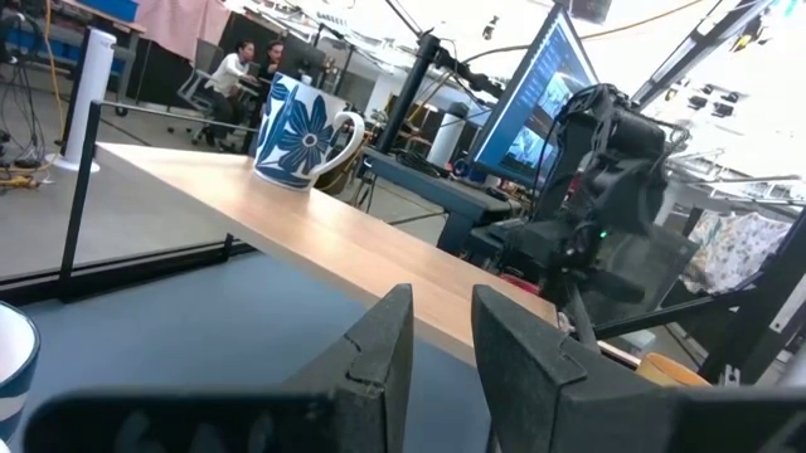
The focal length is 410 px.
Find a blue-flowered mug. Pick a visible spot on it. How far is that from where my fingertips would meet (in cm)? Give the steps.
Where the fingertips would meet: pixel (444, 301), depth ≈ 11.0 cm
Blue-flowered mug: pixel (306, 115), depth ≈ 41.9 cm
Forward = object depth − fingertip depth = 41.9 − 11.0 = 30.9 cm
Right of the fingertips ≈ -11.3 cm
Down from the fingertips ≈ -13.8 cm
Distance = √(forward² + right² + down²) = √(30.9² + (-11.3)² + (-13.8)²) = 35.7 cm
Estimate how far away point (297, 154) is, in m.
0.43
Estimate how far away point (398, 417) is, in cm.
7.7
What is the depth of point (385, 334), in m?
0.07
